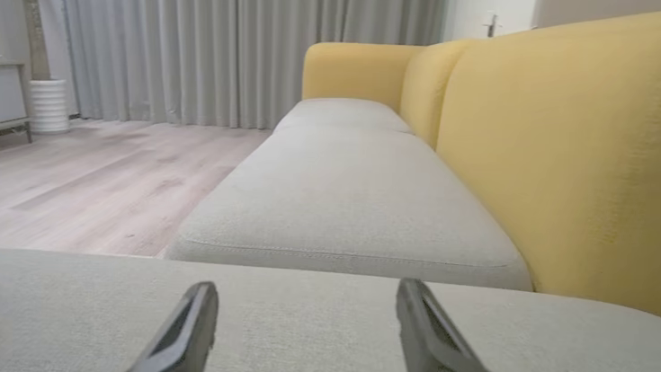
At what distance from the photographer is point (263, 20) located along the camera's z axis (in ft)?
12.088

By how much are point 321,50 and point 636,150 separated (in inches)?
98.02

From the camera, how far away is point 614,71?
603 millimetres

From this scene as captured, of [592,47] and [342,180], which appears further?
[342,180]

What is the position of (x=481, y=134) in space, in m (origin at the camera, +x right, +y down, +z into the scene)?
(0.354, -0.117, 1.102)

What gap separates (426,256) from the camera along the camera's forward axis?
63.0cm

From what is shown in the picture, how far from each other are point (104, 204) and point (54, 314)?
5.161 ft

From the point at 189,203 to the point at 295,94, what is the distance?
7.056 feet

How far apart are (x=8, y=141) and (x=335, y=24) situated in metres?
2.494

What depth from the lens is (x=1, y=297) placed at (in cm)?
36.1

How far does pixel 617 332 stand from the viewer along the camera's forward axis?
40.8 cm

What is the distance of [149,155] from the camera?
263.7cm

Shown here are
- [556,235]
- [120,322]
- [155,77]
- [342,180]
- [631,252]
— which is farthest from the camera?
[155,77]

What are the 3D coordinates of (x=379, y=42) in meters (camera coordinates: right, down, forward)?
(0.369, -1.099, 3.703)

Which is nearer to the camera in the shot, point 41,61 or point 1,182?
point 1,182

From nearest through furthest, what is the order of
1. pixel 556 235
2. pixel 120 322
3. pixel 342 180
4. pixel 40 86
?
1. pixel 120 322
2. pixel 556 235
3. pixel 342 180
4. pixel 40 86

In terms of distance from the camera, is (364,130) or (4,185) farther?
(4,185)

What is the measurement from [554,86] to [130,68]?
376.7 cm

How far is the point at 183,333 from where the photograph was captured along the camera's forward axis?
0.085m

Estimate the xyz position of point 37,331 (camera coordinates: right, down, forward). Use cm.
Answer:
(-22.8, 11.1, 31.5)

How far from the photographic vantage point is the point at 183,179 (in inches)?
86.72

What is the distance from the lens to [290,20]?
367.8 centimetres

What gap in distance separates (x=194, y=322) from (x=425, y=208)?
0.697m
